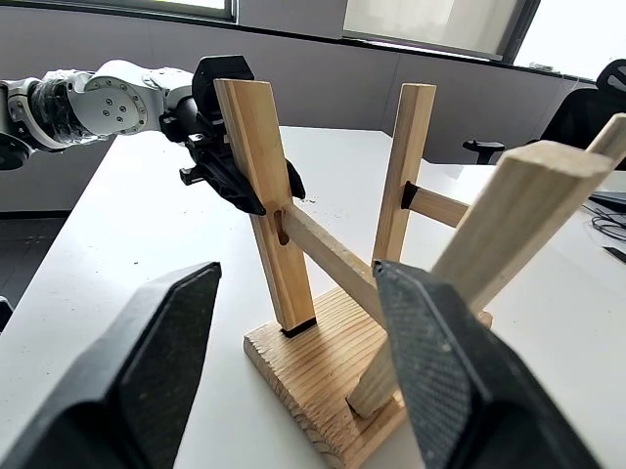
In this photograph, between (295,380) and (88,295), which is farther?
(88,295)

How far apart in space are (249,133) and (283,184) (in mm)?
43

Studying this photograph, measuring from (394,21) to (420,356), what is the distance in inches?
65.82

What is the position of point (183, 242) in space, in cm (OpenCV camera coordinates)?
(-16.6, -1.1, 39.7)

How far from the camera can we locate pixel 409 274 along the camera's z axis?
8.1 centimetres

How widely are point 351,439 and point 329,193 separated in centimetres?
41.1

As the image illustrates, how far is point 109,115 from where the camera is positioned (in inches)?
11.09

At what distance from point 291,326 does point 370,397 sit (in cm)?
9.3

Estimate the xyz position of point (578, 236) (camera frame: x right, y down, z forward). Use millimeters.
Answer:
(467, -24, 510)

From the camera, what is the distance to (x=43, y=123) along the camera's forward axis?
0.945 feet

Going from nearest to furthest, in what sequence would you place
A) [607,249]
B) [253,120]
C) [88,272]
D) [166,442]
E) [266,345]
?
[166,442], [253,120], [266,345], [88,272], [607,249]

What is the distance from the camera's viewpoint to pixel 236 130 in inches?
7.83

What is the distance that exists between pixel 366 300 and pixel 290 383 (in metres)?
0.108

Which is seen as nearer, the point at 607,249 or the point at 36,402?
the point at 36,402

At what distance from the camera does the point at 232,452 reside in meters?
0.213

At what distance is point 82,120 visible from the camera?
28.5cm

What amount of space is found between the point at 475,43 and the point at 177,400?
1.970 m

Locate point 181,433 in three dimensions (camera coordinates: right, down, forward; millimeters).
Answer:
(-31, 45, 74)

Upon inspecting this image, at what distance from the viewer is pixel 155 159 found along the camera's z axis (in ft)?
1.927

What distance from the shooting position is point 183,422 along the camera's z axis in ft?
0.242

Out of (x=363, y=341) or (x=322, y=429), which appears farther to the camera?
(x=363, y=341)

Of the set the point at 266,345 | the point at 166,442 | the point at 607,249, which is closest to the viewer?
the point at 166,442

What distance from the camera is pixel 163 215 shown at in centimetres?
44.2
